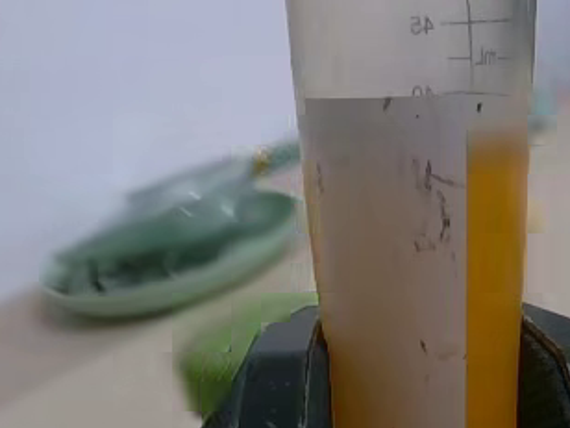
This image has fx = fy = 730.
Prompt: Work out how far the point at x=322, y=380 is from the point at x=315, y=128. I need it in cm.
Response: Around 2.8 centimeters, point to point.

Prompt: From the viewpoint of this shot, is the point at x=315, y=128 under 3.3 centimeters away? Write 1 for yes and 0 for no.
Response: 0

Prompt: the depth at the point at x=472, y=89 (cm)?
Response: Somewhere near 7.1 centimeters.

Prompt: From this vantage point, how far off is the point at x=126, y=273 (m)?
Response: Roughly 0.523 meters from the viewpoint.

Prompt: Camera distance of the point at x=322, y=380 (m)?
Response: The camera is 0.082 meters from the point at x=322, y=380.

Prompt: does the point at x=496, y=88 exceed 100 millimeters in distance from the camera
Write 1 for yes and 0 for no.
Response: 0

